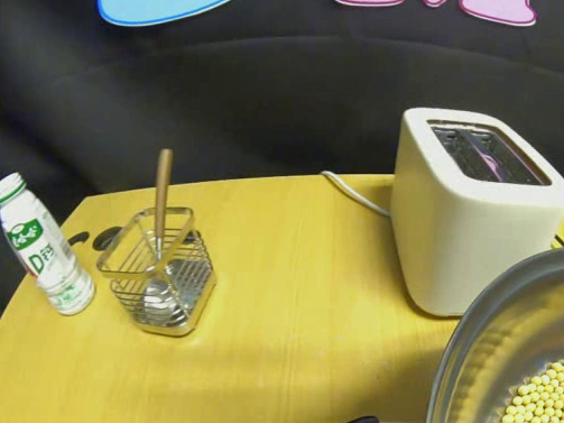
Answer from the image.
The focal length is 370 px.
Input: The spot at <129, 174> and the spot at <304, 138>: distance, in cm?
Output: About 35.0 cm
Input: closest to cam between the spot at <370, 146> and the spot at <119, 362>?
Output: The spot at <119, 362>
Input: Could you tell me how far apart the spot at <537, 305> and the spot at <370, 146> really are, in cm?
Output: About 53.5 cm
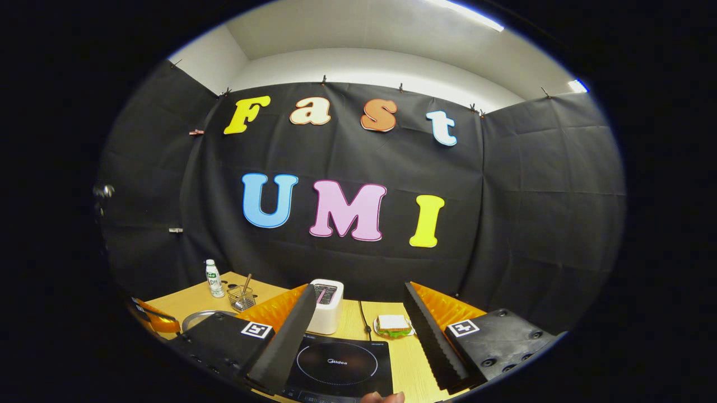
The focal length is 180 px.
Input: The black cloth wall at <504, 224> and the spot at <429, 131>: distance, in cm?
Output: About 75.6 cm
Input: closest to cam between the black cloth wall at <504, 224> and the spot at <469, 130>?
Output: The black cloth wall at <504, 224>
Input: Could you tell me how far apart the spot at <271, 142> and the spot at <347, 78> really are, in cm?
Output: About 78.4 cm
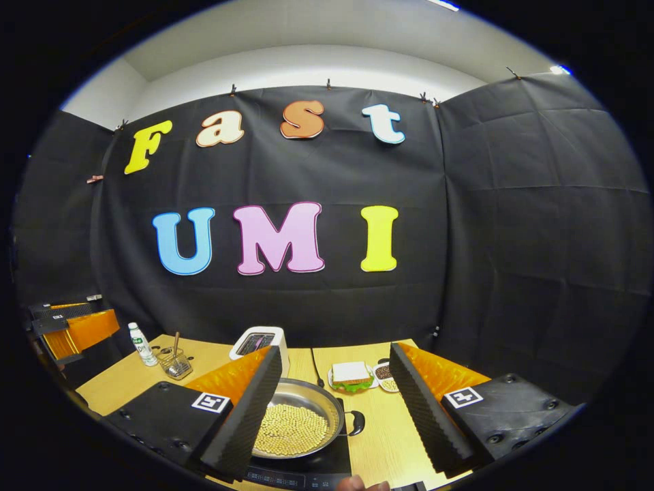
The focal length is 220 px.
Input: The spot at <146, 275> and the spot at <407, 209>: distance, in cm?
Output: About 126.1 cm
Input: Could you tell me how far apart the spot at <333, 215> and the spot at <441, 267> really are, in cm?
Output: About 58.4 cm
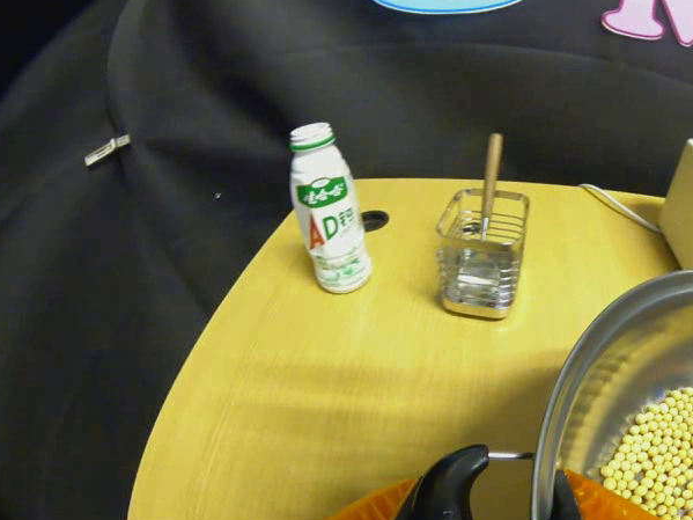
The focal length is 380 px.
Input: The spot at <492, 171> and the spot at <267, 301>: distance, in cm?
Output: About 28.6 cm
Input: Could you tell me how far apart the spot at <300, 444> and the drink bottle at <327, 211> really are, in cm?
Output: About 22.8 cm
